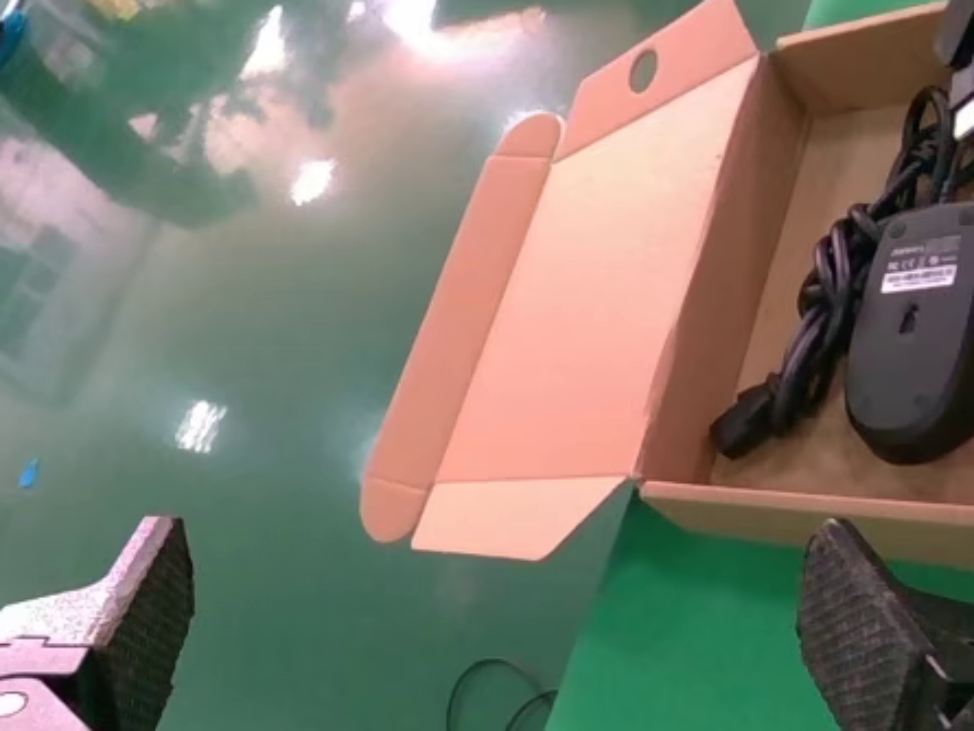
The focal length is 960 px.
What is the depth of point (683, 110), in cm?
51.0
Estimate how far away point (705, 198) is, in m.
0.461
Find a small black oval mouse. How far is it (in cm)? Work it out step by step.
Position in the image: (933, 327)
Endpoints: (930, 206), (930, 458)
Apparent span = 458 - 206 = 252 px
Physical span: about 10.0 cm
Distance from the camera = focal length * physical span / apparent span = 960 * 10.0 / 252 = 38.1 cm
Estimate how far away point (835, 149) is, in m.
0.474
